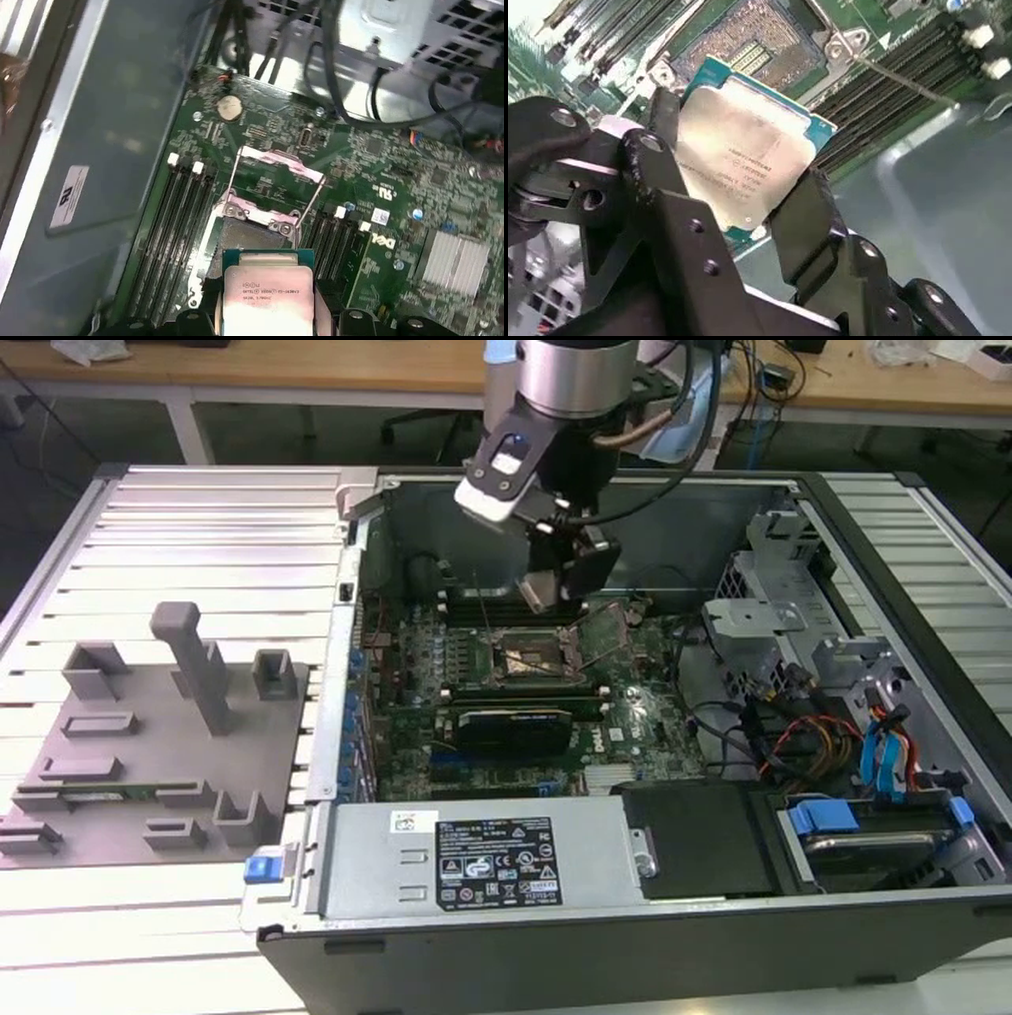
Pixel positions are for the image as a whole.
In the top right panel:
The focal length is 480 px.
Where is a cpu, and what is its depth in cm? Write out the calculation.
Position in the image: (743, 160)
Edges: (678, 99), (791, 189)
Size in pixels = sqrt((791 - 678)^2 + (189 - 99)^2) = 144 px
Physical size: about 4.5 cm
Depth = focal length * physical size / size in pixels = 480 * 4.5 / 144 = 15.0 cm
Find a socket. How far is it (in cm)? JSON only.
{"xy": [756, 40], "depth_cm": 23.3}
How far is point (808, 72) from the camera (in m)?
0.243
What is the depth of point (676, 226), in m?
0.082
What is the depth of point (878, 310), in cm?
9.3
